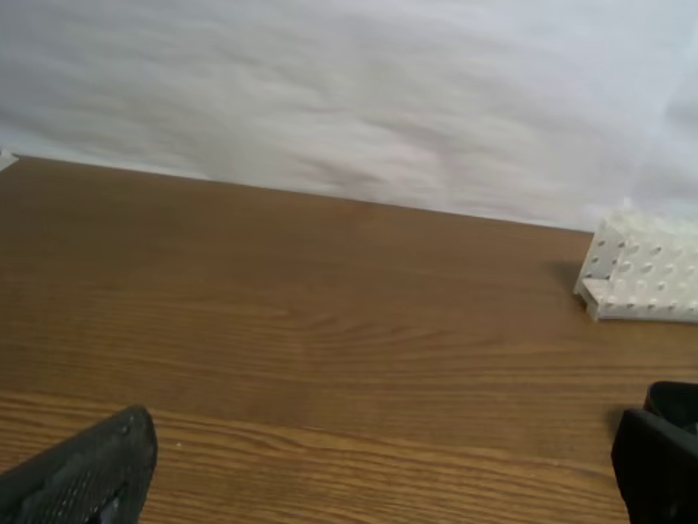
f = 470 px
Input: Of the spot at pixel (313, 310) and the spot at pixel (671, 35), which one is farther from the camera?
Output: The spot at pixel (671, 35).
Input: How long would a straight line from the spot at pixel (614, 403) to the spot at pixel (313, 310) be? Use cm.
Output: About 25.7 cm.
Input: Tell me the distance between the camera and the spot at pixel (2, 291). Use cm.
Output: About 41.4 cm.
